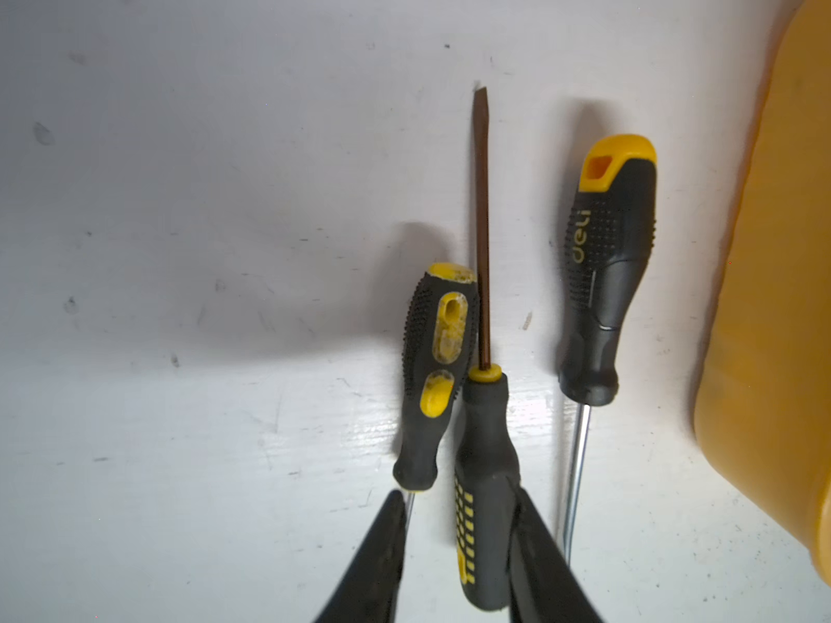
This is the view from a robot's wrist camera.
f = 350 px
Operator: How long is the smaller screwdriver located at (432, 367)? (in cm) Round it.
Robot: 8
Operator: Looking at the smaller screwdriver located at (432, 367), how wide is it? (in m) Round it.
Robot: 0.02
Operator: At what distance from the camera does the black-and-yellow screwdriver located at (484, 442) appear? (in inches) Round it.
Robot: 5
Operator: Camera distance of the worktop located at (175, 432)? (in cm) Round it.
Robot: 13
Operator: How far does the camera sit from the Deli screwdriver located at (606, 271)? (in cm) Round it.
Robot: 12
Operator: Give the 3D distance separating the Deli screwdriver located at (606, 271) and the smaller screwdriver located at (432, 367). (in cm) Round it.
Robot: 7
